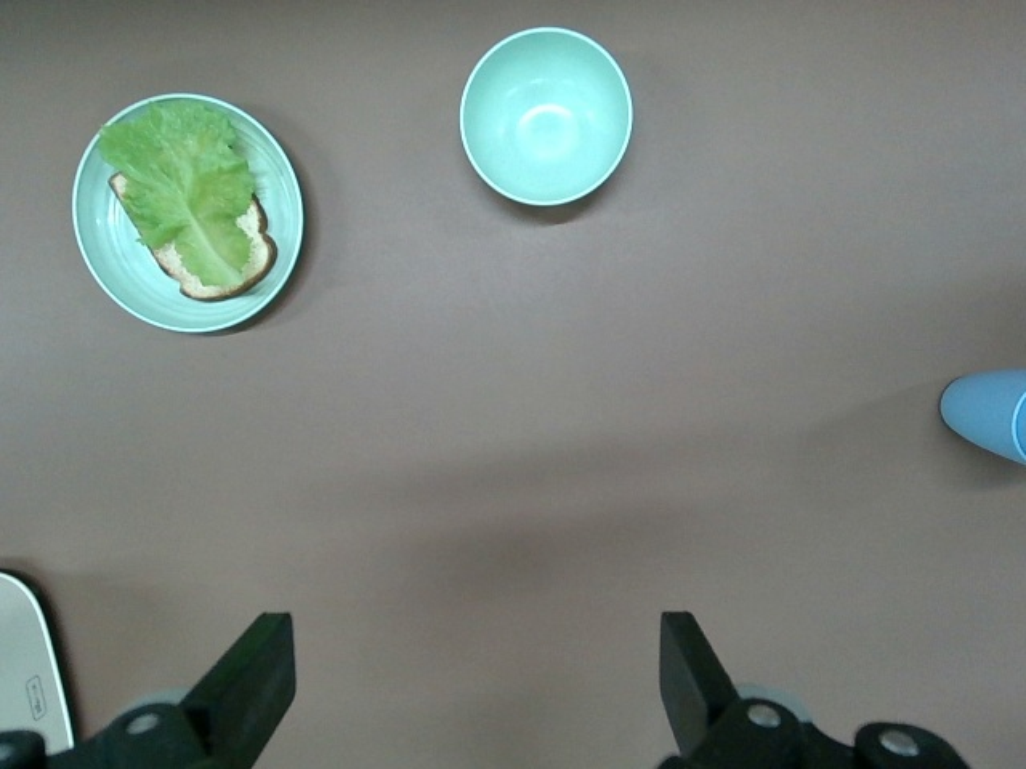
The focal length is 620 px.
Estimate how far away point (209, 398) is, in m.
0.575
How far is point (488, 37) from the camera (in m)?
0.532
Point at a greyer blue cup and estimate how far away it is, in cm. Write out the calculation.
Location: (981, 404)
Edge pixels: (983, 372), (983, 447)
Size in pixels = 447 - 372 = 75 px
True size ≈ 6.3 cm
Depth = focal length × true size / size in pixels = 620 × 6.3 / 75 = 52.1 cm
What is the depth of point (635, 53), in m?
0.530
